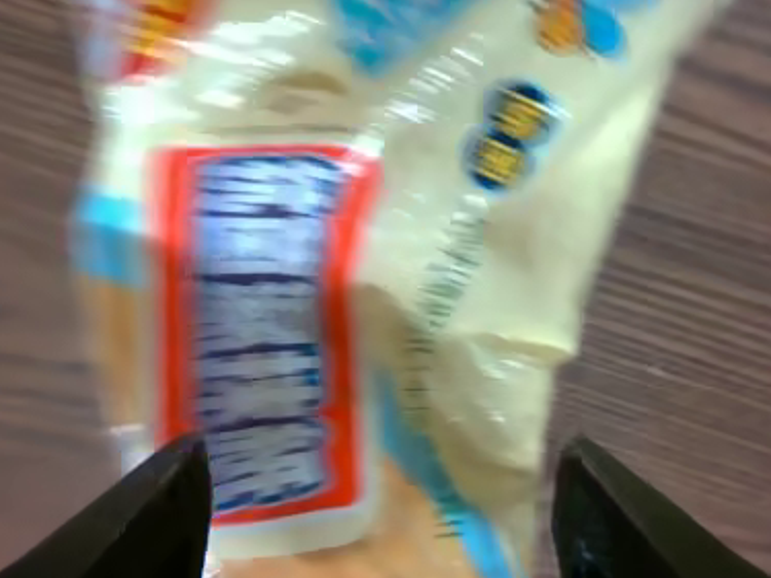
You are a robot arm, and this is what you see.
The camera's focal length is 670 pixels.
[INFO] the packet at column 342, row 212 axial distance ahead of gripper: 49mm
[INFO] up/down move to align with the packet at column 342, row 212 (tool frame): Up 19mm
